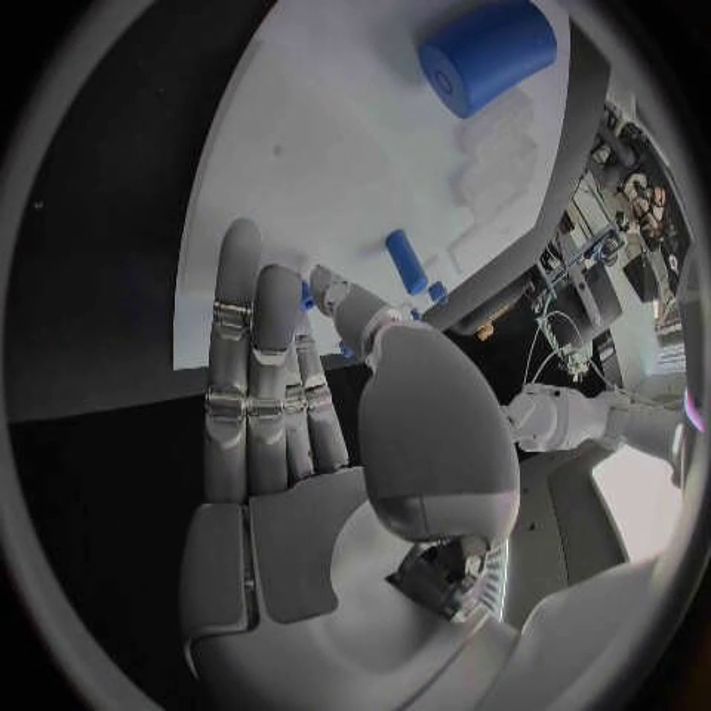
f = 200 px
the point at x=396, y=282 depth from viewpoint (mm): 214
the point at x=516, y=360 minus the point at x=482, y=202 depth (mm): 2174
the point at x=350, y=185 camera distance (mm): 95
